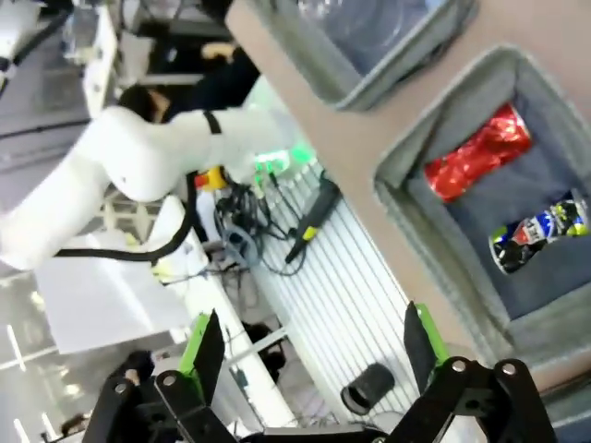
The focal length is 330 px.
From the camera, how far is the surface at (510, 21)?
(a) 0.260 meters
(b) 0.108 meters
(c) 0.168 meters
a
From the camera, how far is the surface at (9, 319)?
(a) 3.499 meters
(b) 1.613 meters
b
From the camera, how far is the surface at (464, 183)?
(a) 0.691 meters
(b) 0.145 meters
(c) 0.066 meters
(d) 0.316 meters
d
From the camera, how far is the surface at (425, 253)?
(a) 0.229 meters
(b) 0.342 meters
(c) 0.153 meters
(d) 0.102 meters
b
